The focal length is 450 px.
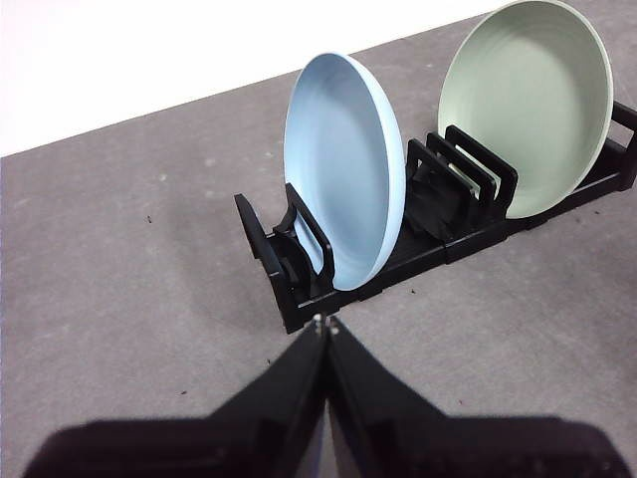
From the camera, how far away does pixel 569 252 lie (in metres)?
0.428

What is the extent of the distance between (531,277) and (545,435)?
0.395 m

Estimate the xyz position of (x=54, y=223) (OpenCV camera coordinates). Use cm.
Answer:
(-33.6, -2.0, 56.2)

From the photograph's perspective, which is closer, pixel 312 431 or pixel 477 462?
pixel 477 462

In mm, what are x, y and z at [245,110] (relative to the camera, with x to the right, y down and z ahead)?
(-126, -203, 709)

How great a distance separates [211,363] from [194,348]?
26 mm

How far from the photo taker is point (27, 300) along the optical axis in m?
0.474

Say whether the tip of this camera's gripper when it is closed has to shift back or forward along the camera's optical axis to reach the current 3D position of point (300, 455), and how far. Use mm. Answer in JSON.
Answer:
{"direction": "back", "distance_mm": 47}

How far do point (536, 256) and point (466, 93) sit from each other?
0.195m

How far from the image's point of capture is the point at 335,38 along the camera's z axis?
799 mm

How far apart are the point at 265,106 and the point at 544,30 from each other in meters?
0.418

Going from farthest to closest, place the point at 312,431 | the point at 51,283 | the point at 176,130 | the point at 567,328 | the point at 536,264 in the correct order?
the point at 176,130 > the point at 51,283 > the point at 536,264 > the point at 567,328 > the point at 312,431

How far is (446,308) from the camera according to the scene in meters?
0.403

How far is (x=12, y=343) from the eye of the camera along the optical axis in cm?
43.5

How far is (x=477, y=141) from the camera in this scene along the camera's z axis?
450 mm

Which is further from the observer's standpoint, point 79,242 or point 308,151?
point 79,242

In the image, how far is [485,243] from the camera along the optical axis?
442 millimetres

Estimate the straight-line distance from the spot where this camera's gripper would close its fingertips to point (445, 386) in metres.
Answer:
0.254

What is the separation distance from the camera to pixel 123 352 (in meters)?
0.413

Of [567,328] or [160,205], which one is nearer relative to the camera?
[567,328]

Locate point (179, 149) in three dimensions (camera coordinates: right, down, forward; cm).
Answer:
(-21.0, -12.9, 65.1)

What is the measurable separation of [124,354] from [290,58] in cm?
57.6

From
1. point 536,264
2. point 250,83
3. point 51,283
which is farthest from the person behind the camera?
point 250,83

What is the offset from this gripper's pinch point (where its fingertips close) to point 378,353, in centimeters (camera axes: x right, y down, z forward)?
(4.4, 6.9, 24.8)

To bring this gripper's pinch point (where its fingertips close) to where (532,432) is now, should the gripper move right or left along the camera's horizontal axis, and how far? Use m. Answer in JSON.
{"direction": "right", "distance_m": 0.025}

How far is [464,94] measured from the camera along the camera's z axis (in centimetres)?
50.1

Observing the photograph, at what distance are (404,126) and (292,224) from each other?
0.256 m
